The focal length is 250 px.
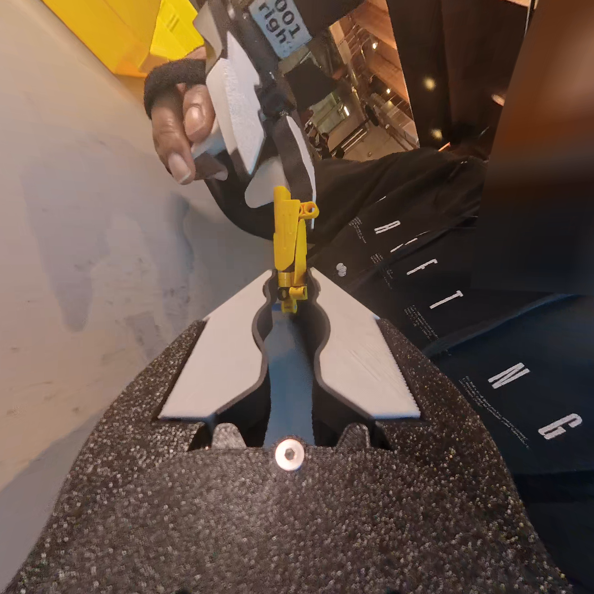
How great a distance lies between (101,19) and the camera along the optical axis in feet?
0.853

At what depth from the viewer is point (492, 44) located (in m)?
2.899

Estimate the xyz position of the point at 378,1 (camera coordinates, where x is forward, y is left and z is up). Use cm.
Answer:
(408.2, -134.0, 484.2)

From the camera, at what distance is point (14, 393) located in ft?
0.324

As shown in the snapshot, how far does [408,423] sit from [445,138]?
5.800 metres

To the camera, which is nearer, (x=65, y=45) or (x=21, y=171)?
(x=21, y=171)

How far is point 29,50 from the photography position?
0.679 feet

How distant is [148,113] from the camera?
175 mm

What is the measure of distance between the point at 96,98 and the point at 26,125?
11.5 centimetres

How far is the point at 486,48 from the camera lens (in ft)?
9.798

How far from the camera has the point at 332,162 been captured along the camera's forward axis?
417 millimetres

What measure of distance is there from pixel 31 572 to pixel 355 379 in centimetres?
7.1

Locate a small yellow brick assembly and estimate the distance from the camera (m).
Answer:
(289, 244), 0.134 m

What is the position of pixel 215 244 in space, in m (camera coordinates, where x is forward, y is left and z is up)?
(0.277, 0.091, 0.058)

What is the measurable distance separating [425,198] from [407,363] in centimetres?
32.9

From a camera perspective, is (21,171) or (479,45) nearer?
(21,171)

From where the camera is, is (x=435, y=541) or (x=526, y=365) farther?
(x=526, y=365)

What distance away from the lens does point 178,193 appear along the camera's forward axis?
0.898ft
